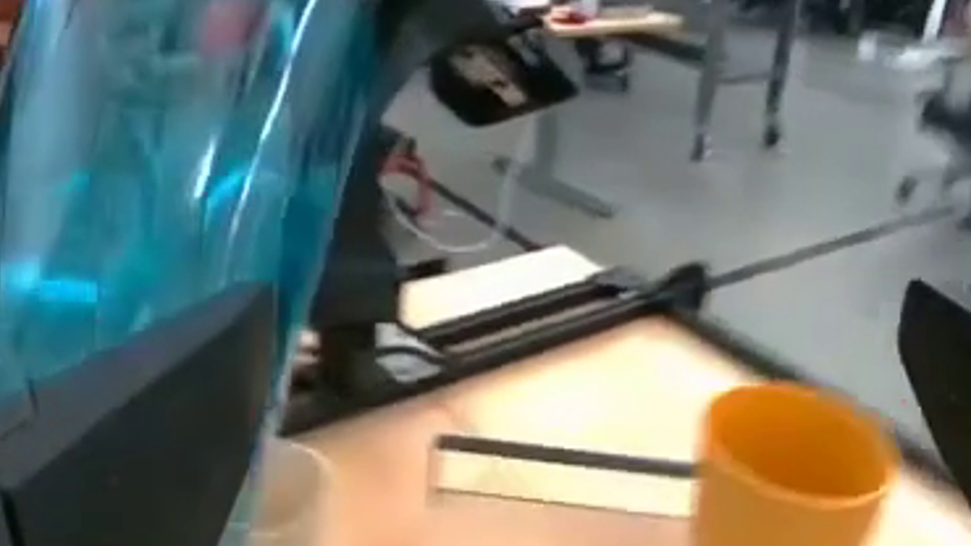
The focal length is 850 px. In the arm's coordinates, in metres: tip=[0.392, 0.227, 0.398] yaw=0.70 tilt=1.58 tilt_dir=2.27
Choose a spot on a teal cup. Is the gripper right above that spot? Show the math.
Teal cup: at (161, 166)
Where the gripper would land: below the picture
Offset right in the picture: about -0.082 m
Offset up in the picture: about 0.070 m
Picture right, in the arm's axes = (cos(yaw), sin(yaw)) = (cos(0.70), sin(0.70)) = (0.765, 0.644)
Picture up, in the arm's axes = (-sin(yaw), cos(yaw)) = (-0.644, 0.765)
Move = offset right * picture right + offset up * picture up = -0.082 * (0.765, 0.644) + 0.070 * (-0.644, 0.765) = (-0.108, 0.001) m
New position = tip + move = (0.392, 0.227) + (-0.108, 0.001) = (0.284, 0.228) m
Length of the move = sqrt((-0.108)^2 + 0.001^2) = 0.108 m
Lined up (within 0.02 m)? 0.108 >= 0.02, so no
